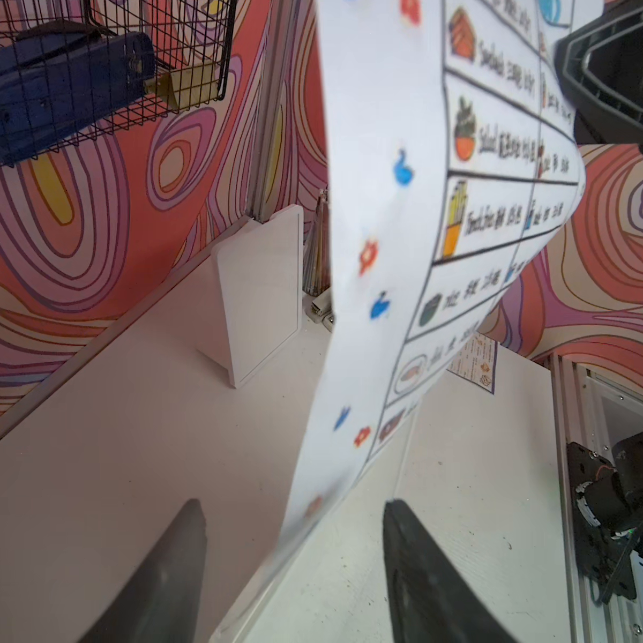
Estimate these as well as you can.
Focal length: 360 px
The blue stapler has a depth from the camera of 18.1 cm.
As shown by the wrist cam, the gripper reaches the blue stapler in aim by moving up.
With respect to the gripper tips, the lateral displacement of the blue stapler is 13.4 cm left.
